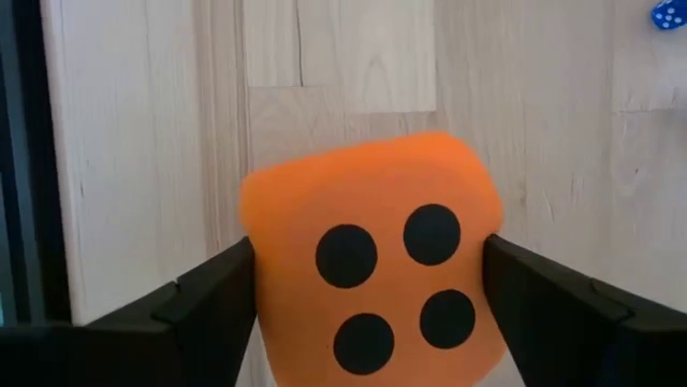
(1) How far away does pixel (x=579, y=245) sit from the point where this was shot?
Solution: 18.2 centimeters
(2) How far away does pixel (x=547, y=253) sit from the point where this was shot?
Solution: 18.1 centimeters
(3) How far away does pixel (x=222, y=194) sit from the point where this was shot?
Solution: 17.0 centimeters
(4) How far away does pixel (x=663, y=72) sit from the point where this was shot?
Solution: 17.9 centimeters
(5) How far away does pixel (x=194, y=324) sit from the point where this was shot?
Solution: 6.5 centimeters
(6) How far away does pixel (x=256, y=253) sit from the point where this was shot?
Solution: 9.6 centimeters
